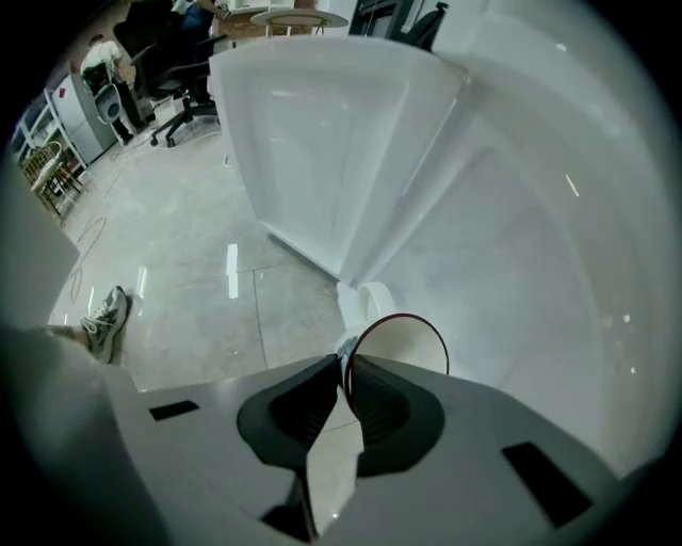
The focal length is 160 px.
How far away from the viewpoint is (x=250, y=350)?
0.985ft

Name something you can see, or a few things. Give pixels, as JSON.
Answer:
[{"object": "white paper cup", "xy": [398, 348]}]

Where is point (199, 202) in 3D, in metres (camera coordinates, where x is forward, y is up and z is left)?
(0.428, 0.249, 0.508)

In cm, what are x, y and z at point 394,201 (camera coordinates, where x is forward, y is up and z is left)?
(15.7, 7.5, -5.3)

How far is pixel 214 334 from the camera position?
11.60 inches

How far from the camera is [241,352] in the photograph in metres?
0.29

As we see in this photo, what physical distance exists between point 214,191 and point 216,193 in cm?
2.0

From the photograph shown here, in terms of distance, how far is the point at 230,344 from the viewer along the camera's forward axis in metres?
0.29

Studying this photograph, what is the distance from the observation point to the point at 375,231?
20.1 centimetres

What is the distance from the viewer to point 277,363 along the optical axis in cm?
30.2

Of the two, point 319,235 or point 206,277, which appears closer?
point 319,235

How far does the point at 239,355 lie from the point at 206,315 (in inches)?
5.02

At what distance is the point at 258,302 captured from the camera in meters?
0.34

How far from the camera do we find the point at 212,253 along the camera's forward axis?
36.8cm

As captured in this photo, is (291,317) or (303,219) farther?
(291,317)

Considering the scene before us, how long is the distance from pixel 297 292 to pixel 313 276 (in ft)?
0.18

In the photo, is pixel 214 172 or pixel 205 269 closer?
pixel 205 269

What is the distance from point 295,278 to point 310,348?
0.17 metres
